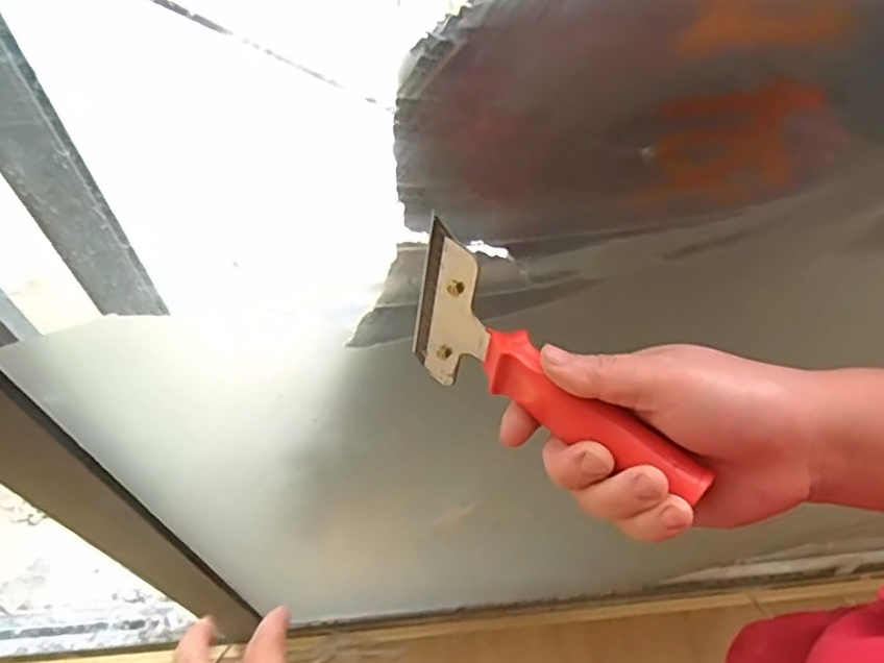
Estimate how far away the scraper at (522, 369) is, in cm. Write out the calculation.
Edge pixels: (426, 254), (694, 505)
Actual size ≈ 17.1 cm
Size in pixels = √((694 - 426)² + (505 - 254)²) = 367 px
Focal length ≈ 690 px
Depth = focal length · actual size / size in pixels = 690 · 17.1 / 367 = 32.1 cm
